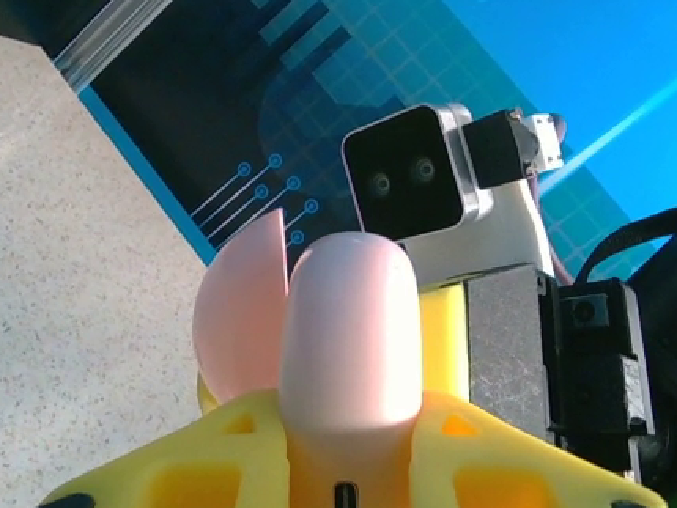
Checking: how far is the pale pink charging case at (350,357) from my camera right now? Give it in inches. Digits only. Answer: 3.2
How far off is point (514,189) from whoever took this picture? Give it in inches. Digits only. Answer: 7.9
At what distance from the camera does point (339,400) appear? Give it in inches. Digits only. Answer: 3.1
Find the depth of point (608,181). Give it in inches. Digits only. Answer: 26.5
What's the depth of point (570,195) in this frame? Give it in inches. Digits only. Answer: 27.0
Could you figure out which of point (520,233) and point (202,153) is farther away? Answer: point (202,153)
What distance is point (36,439) from the camera at? Give it in inches. Digits only. Answer: 15.3
